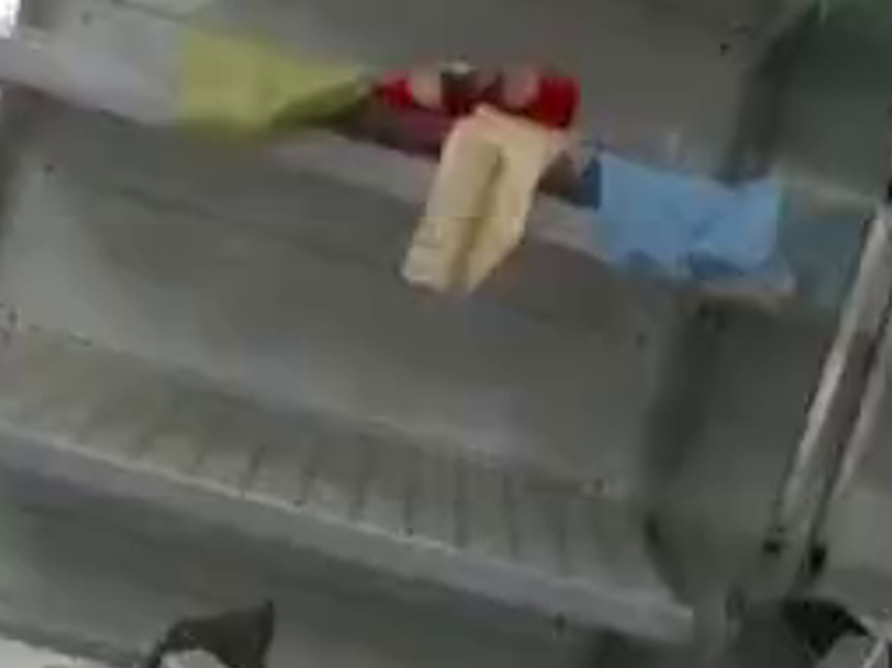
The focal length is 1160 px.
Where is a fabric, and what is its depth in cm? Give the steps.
Pixel: (505, 148)
Opposite edges: (435, 289), (517, 119)
Size in pixels = sqrt((517 - 435)^2 + (289 - 119)^2) = 189 px
True size: about 18.1 cm
Distance = focal length * true size / size in pixels = 1160 * 18.1 / 189 = 111.1 cm
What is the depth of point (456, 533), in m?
1.229
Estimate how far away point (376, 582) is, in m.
1.516
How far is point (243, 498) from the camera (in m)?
1.153
